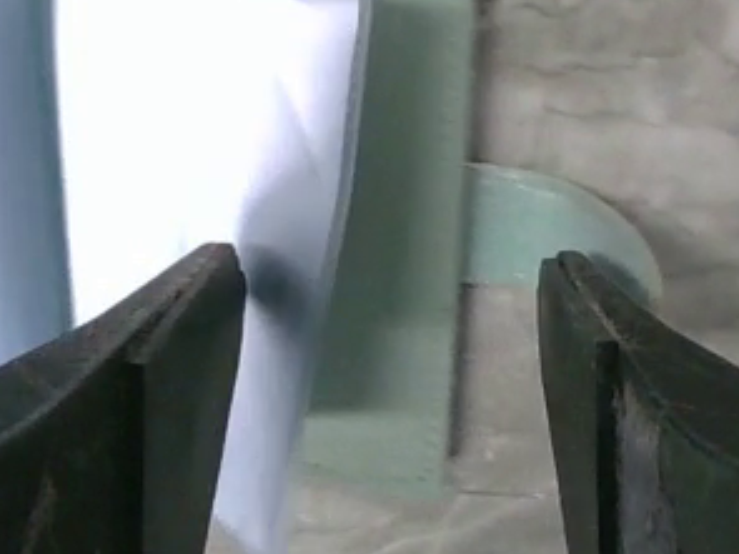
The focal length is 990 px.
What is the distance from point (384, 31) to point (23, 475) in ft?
0.32

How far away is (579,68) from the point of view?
15.3 cm

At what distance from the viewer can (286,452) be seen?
190mm

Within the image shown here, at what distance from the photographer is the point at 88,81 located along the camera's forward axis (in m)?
0.16

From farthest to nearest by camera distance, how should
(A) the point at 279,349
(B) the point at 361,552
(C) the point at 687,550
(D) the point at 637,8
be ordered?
(B) the point at 361,552 > (A) the point at 279,349 > (D) the point at 637,8 > (C) the point at 687,550

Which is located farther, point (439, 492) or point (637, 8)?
point (439, 492)

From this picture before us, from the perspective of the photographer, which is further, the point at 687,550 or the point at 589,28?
the point at 589,28

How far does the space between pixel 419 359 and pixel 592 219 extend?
0.04 metres

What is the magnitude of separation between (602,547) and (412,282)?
6.9 centimetres

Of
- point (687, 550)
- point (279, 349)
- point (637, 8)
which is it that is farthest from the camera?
point (279, 349)

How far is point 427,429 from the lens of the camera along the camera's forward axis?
18.6cm

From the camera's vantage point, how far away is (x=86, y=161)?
0.556 ft

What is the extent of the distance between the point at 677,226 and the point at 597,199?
14 millimetres

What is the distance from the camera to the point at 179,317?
125mm

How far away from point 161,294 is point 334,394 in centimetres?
6.6

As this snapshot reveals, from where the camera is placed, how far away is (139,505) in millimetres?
112

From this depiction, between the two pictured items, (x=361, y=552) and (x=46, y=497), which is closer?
(x=46, y=497)

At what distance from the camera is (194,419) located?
0.14 m

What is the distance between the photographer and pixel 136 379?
10.8 cm

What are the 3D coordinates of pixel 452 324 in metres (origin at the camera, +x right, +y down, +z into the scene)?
(0.015, 0.008, 0.176)

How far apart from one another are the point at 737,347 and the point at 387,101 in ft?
0.24

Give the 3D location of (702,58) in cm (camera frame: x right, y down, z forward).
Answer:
(5.2, -3.4, 14.8)

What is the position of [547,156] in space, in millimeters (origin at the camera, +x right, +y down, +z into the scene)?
(29, -20, 160)
